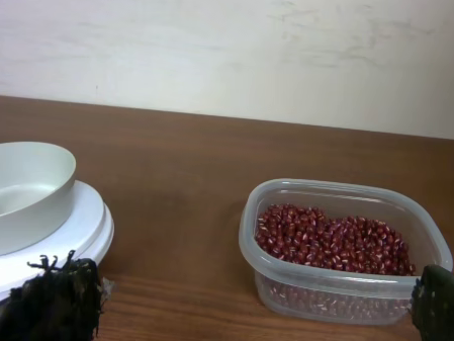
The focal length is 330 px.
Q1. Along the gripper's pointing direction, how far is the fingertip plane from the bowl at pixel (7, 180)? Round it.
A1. I'd say 20 centimeters.

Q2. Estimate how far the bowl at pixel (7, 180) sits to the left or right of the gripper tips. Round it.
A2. 25 centimeters left to line up with the bowl at pixel (7, 180).

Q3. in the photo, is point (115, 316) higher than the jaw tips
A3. No.

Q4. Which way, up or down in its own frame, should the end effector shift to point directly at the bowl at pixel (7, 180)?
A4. In the end effector's frame, pointing straight at the bowl at pixel (7, 180) requires the gripper to move down.

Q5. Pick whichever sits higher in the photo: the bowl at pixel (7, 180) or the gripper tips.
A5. In the photo, the bowl at pixel (7, 180) appears higher than the gripper tips.

